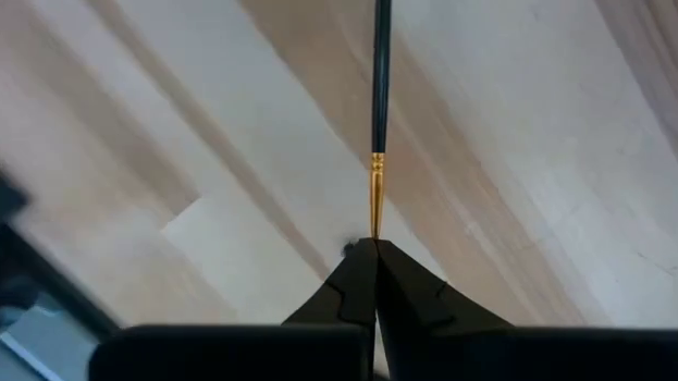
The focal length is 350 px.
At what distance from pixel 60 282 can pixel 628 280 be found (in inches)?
9.81

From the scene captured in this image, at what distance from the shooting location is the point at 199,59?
127 mm

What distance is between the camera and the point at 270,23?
0.121 metres

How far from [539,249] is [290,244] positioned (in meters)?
0.100

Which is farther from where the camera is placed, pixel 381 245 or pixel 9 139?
pixel 9 139

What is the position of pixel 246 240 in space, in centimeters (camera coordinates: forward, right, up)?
(14.9, -3.9, -2.1)

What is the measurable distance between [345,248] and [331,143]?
4.4 cm

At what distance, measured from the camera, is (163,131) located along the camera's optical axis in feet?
0.450

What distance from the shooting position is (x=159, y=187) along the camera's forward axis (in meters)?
0.145

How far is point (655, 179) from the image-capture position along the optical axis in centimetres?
12.4

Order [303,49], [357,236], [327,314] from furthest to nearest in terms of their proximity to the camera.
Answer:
[357,236], [303,49], [327,314]

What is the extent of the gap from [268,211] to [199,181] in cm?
3.0

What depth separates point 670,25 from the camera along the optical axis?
0.109m

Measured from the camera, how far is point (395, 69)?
121 millimetres

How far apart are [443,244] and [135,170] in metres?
0.128

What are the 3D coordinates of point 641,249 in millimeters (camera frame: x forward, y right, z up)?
(133, 116, -23)

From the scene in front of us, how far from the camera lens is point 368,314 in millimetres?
63

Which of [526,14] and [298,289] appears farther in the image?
[298,289]

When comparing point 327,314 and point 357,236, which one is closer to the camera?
point 327,314

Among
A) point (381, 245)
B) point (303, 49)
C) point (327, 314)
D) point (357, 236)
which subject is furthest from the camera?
point (357, 236)

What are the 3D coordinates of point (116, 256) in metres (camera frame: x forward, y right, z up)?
(0.159, -0.100, -0.030)

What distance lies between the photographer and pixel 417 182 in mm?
134

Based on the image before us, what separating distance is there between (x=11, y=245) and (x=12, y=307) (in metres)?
0.037
